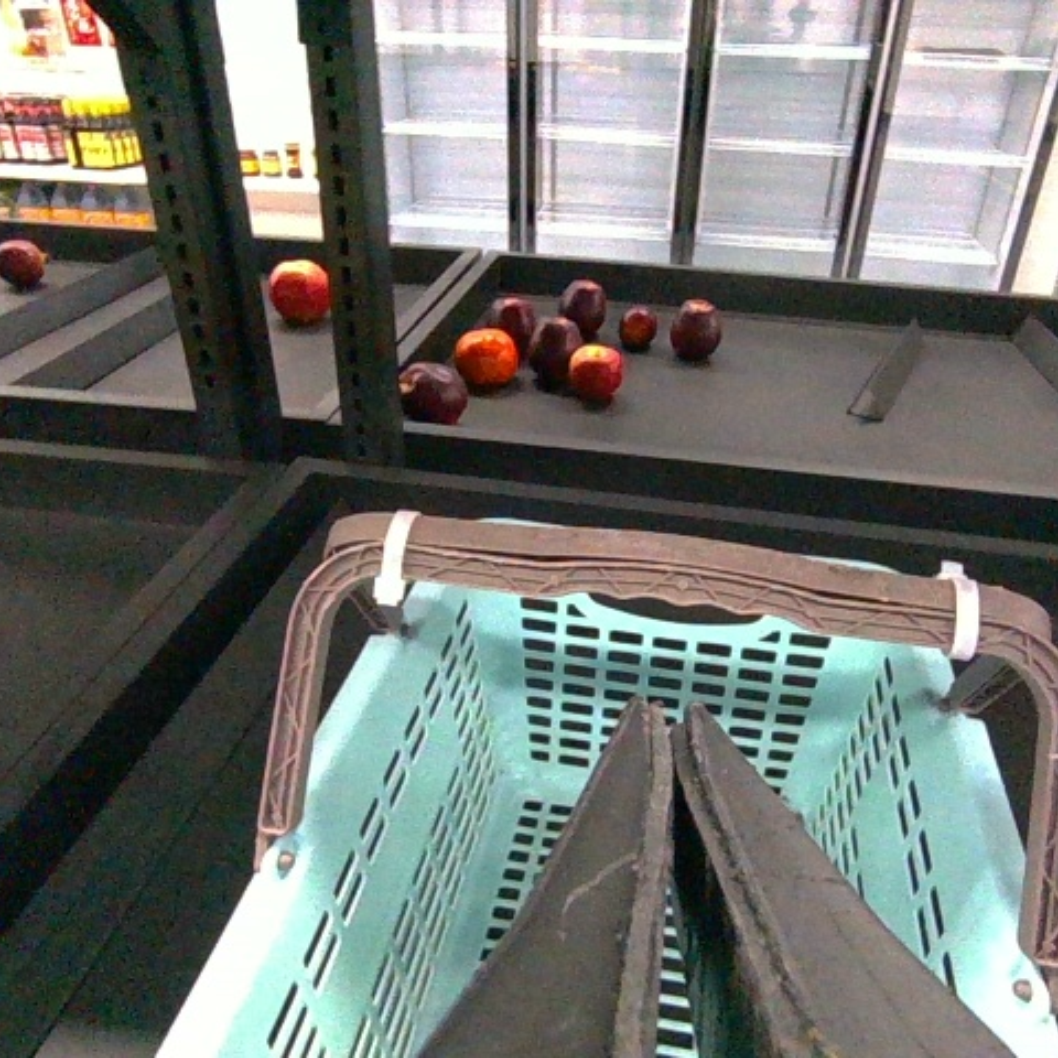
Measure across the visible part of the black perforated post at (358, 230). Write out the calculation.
Real size ≈ 5.4 cm
Edges: (325, 233), (386, 228)
Size in pixels = √((386 - 325)² + (233 - 228)²) = 61 px
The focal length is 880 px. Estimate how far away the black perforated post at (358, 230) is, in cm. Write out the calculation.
Depth = focal length × real size / size in pixels = 880 × 5.4 / 61 = 77.9 cm
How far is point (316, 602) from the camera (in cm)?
32.8
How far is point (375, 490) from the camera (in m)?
0.834
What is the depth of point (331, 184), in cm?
72.1
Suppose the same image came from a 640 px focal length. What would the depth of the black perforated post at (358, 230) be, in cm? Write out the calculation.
Depth = focal length × real size / size in pixels = 640 × 5.4 / 61 = 56.7 cm
